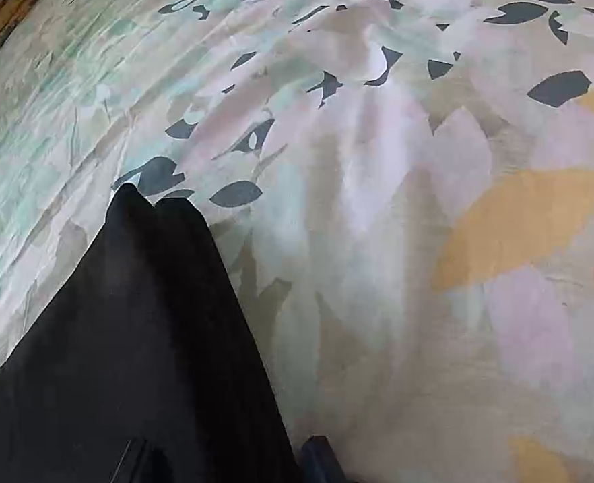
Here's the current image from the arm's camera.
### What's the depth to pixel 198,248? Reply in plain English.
About 6.1 inches from the camera.

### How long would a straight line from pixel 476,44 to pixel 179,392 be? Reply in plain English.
They're about 6.6 inches apart.

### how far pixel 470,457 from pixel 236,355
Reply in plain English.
Best guess: 3.1 inches.

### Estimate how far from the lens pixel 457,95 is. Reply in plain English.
It's about 5.4 inches away.

